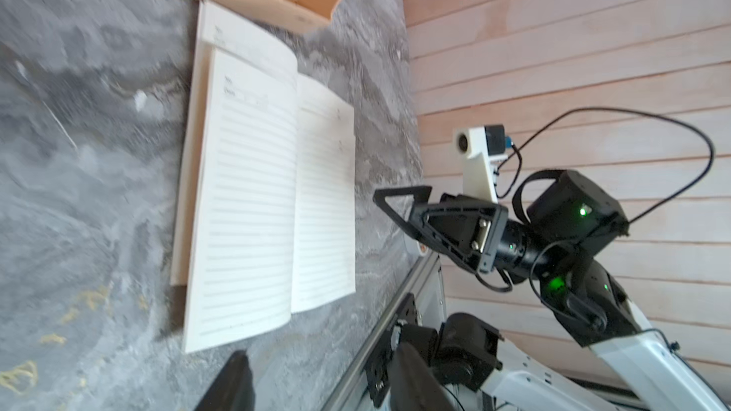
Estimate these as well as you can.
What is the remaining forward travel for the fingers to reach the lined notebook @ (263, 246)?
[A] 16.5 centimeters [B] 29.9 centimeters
[A]
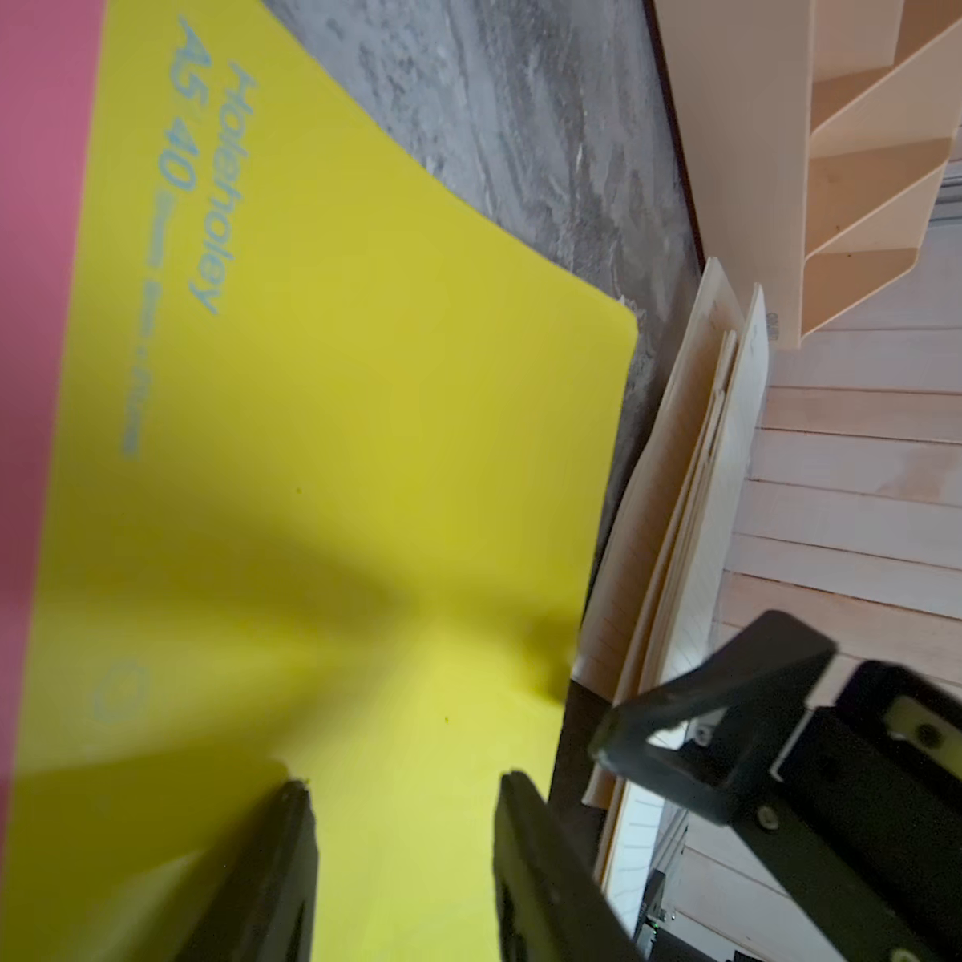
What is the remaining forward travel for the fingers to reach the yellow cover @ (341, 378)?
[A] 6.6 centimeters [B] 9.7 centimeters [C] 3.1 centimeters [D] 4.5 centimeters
[C]
